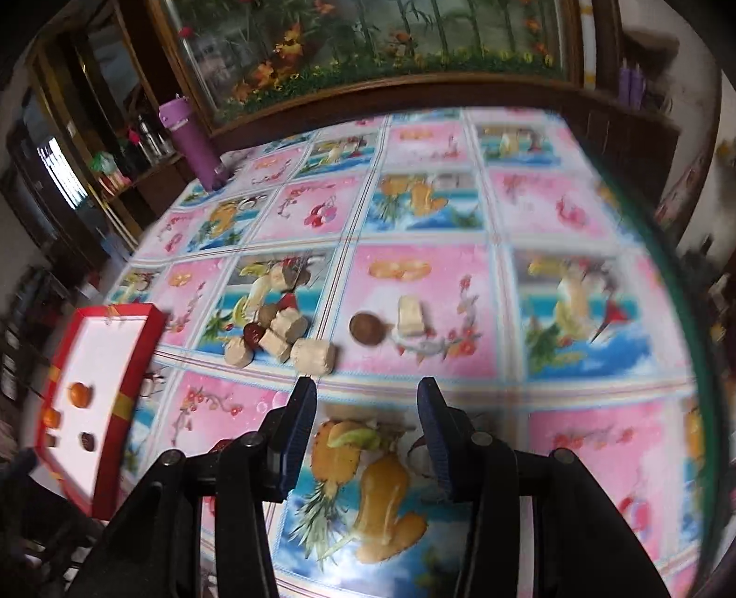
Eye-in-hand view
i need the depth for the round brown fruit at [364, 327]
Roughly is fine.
Around 20cm
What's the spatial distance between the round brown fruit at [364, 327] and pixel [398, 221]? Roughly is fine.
Around 14cm
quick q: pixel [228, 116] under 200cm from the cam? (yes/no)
Yes
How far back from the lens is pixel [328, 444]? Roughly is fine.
Around 17cm
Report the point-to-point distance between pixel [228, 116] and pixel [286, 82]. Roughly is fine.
Around 36cm
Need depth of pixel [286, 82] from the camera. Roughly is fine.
Around 99cm
